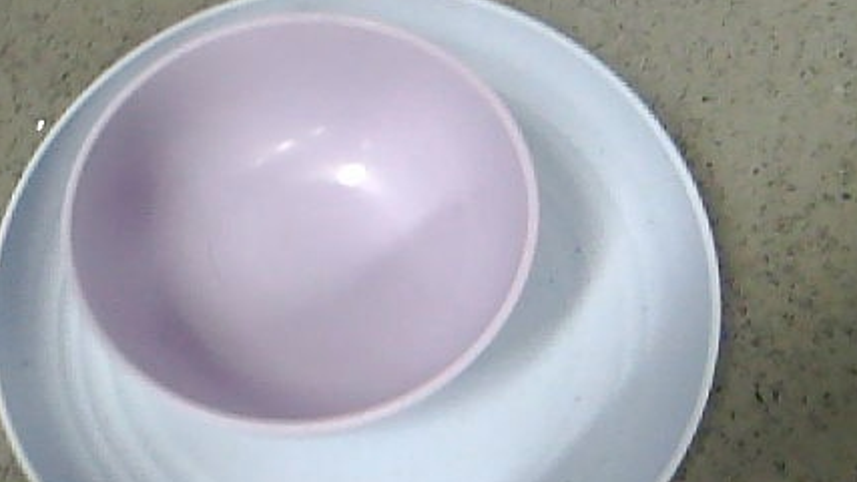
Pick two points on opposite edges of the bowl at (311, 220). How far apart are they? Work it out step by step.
True span ~ 13.3 cm
Opposite edges: (63, 220), (536, 220)
Span in pixels = 536 - 63 = 473 px
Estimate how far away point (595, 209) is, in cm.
32.8
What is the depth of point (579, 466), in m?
0.300
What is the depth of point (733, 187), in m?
0.344
